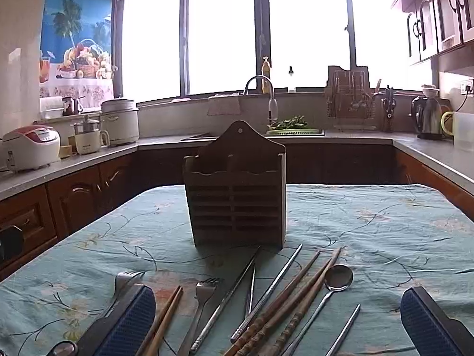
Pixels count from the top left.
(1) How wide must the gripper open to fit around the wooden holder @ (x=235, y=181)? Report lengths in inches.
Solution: 5.9 in
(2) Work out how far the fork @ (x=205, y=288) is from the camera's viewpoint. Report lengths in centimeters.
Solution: 33.3 cm
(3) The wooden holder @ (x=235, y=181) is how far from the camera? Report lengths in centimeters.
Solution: 41.3 cm
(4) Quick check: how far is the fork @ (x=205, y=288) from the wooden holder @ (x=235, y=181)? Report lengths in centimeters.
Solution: 15.7 cm
